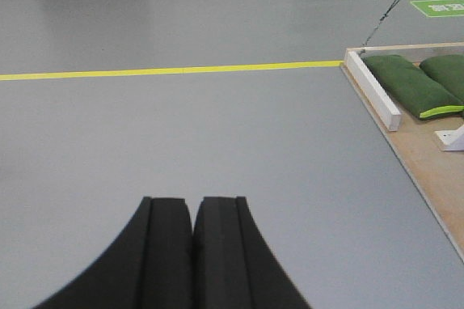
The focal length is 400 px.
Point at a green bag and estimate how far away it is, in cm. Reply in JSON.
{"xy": [421, 95], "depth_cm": 151.8}
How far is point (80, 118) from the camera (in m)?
1.691
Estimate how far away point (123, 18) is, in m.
2.555
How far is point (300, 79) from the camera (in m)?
1.842
